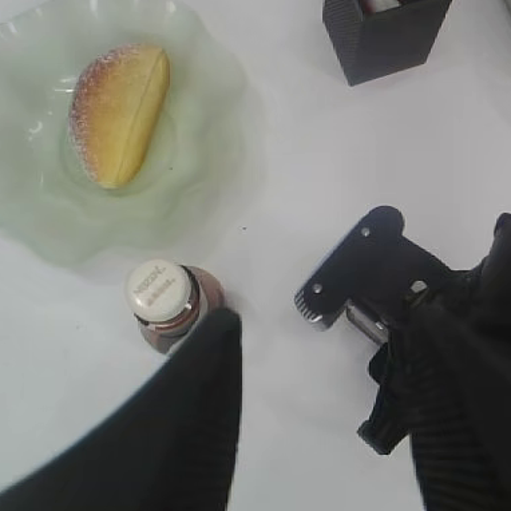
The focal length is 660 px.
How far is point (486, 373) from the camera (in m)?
0.093
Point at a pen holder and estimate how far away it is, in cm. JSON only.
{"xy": [381, 43], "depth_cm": 50.3}
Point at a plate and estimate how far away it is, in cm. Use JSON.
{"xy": [24, 183], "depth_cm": 50.0}
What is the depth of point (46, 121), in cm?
53.6
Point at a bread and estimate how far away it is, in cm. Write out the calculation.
Location: (119, 92)
Edge pixels: (92, 177), (136, 44)
Apparent size = √((136 - 92)² + (177 - 44)²) = 140 px
Actual size ≈ 10.7 cm
Depth = focal length × actual size / apparent size = 660 × 10.7 / 140 = 50.4 cm
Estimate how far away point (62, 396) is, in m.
0.476
